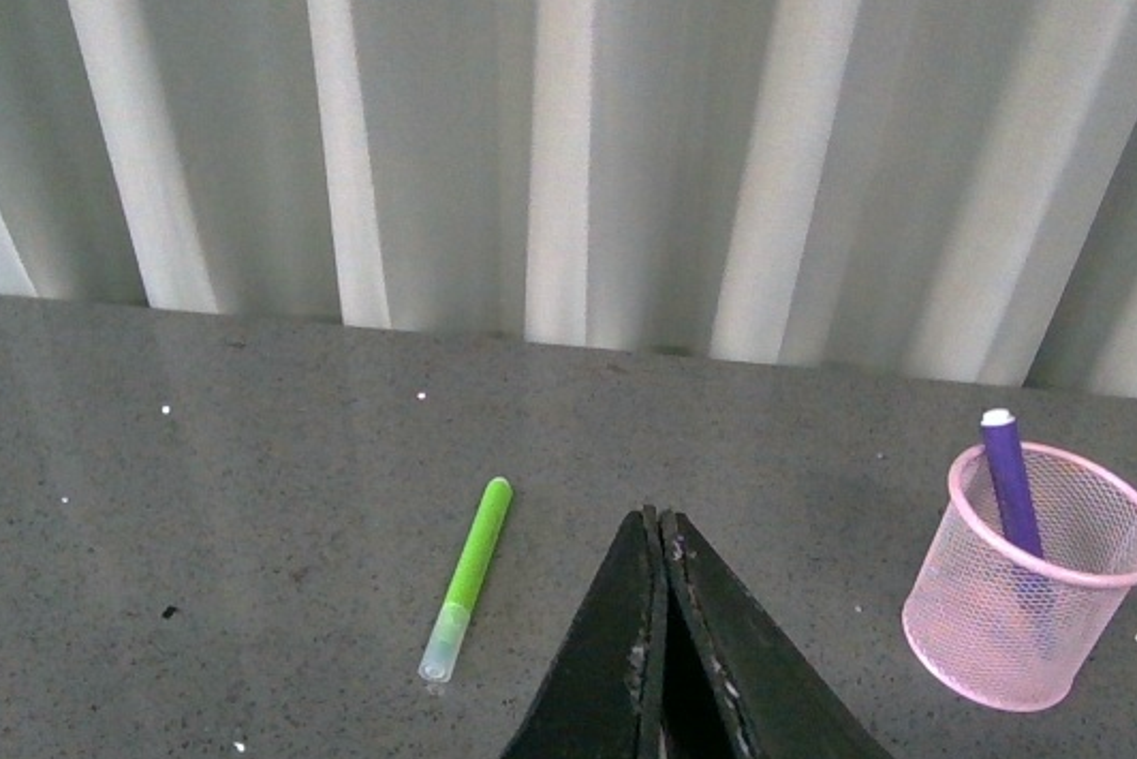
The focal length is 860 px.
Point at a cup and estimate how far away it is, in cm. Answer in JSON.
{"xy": [1035, 574], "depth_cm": 35.1}
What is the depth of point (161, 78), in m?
0.56
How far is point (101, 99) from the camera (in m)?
0.58
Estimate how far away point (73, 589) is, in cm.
43.3
